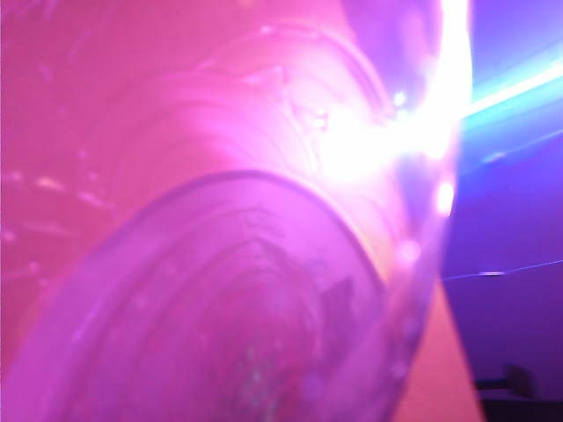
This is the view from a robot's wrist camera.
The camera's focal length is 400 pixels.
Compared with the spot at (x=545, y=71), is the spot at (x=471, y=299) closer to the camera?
No
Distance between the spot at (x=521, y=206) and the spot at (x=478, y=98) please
0.40 m
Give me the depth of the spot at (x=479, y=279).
1.49 m
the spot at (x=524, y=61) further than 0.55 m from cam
Yes
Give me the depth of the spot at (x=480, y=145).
1.45 m
